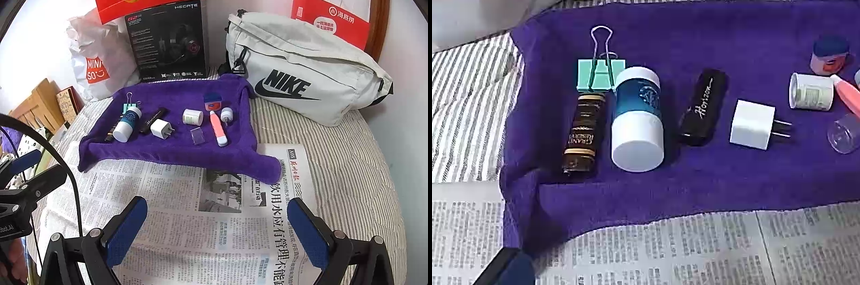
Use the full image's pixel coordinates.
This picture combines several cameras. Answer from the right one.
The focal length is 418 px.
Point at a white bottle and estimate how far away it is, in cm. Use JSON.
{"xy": [637, 118], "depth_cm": 28.1}
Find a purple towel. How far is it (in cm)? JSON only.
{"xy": [749, 177], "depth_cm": 25.9}
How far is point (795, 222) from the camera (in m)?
0.279
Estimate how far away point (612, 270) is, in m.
0.247
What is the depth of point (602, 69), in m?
0.342
